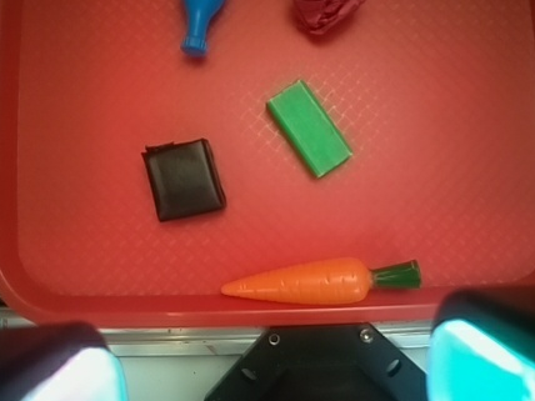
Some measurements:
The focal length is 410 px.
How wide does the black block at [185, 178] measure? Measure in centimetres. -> 4.5 cm
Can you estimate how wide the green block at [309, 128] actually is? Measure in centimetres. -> 3.2 cm
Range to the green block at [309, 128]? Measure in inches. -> 11.1 in
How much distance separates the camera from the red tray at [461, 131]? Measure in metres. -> 0.296 m
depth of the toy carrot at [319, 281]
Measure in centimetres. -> 26.5 cm
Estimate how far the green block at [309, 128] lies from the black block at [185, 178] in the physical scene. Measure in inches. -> 3.5 in
